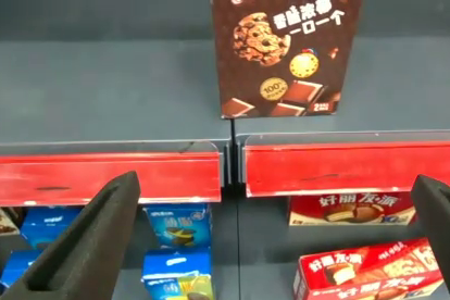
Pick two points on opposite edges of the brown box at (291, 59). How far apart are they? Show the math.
Actual span ≈ 9.5 cm
Endpoints: (217, 59), (348, 59)
Span in the image = 348 − 217 = 131 px
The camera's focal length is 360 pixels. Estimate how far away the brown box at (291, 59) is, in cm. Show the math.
Distance = focal length × actual span / span in the image = 360 × 9.5 / 131 = 26.1 cm
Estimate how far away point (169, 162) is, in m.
0.270
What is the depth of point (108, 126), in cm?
27.6
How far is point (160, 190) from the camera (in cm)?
28.2
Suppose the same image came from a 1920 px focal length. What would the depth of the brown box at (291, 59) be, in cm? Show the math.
Distance = focal length × actual span / span in the image = 1920 × 9.5 / 131 = 139.2 cm
